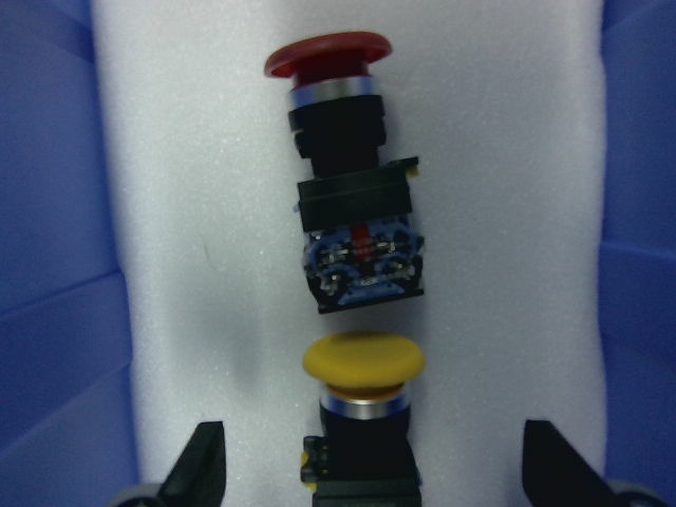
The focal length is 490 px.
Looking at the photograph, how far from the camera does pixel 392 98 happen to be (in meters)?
0.17

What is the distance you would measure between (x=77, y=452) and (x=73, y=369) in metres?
0.03

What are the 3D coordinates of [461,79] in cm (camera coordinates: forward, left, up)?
(16.7, -4.1, 6.0)

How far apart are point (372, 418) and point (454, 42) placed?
4.97 inches

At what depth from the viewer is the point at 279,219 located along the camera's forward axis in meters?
0.17

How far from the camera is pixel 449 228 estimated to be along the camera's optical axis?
0.17 meters

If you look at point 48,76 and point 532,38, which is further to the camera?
point 532,38

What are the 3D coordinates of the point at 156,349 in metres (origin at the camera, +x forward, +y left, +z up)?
(0.177, 0.067, -0.034)

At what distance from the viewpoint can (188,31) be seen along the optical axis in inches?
6.49

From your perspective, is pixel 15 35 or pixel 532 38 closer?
pixel 15 35

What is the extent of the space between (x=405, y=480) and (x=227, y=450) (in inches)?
2.73

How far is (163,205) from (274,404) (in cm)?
8.2

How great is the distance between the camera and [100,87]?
167mm

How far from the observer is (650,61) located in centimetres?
14.3

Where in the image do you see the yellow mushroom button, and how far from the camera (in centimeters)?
(364, 364), 15.3 centimeters

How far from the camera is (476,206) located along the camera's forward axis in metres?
0.17

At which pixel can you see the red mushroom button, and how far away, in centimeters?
(327,58), 13.4 centimeters

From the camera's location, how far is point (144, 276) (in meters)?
0.17

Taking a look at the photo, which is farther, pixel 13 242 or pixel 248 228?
pixel 248 228
